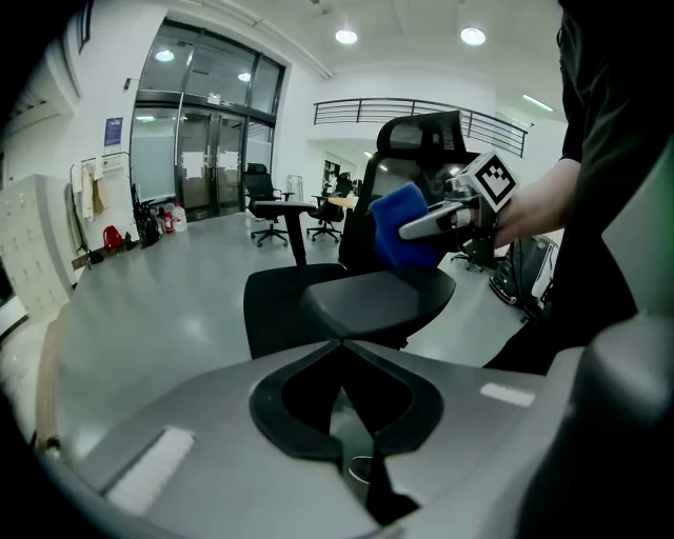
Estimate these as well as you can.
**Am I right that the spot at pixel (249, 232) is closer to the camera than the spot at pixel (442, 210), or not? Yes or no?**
No

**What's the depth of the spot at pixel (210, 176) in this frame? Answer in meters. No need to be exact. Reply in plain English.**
From where the picture was taken, the spot at pixel (210, 176) is about 2.7 meters away.

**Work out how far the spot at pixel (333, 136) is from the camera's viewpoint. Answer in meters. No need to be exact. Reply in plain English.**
The depth of the spot at pixel (333, 136) is 4.0 meters.

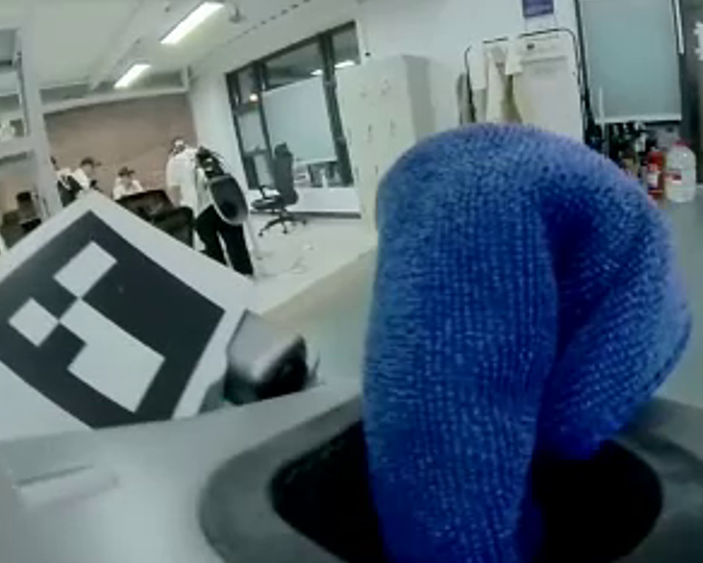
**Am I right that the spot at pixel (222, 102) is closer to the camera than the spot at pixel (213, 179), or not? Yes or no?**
No

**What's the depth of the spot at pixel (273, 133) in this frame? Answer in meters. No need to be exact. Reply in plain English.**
From where the picture was taken, the spot at pixel (273, 133) is about 5.7 meters away.

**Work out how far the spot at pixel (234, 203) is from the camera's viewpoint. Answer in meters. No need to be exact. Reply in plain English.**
The depth of the spot at pixel (234, 203) is 3.5 meters.

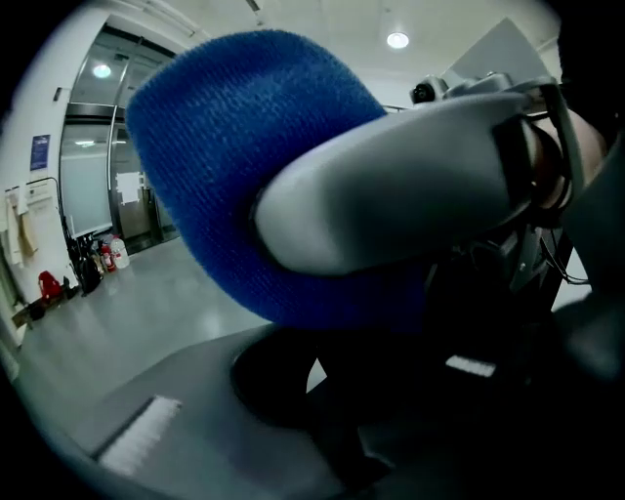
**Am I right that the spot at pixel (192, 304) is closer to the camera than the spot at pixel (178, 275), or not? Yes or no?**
Yes

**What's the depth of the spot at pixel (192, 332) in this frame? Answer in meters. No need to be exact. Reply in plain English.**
From where the picture was taken, the spot at pixel (192, 332) is about 0.8 meters away.

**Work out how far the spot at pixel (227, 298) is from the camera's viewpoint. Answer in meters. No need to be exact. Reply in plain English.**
The depth of the spot at pixel (227, 298) is 1.2 meters.

